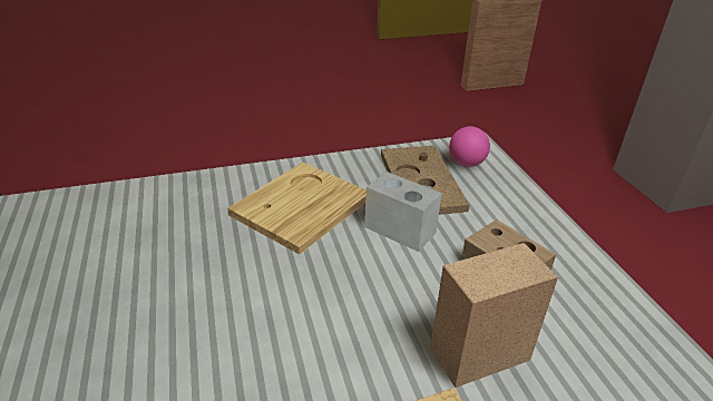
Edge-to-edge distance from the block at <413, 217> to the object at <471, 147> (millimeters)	138
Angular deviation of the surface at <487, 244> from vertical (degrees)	89
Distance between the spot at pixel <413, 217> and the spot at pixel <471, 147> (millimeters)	188
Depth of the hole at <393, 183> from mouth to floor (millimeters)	11
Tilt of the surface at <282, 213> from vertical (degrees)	90
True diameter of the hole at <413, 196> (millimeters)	21
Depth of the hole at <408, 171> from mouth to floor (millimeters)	6
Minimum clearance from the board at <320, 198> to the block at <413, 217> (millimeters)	28
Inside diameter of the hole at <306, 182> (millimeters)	42
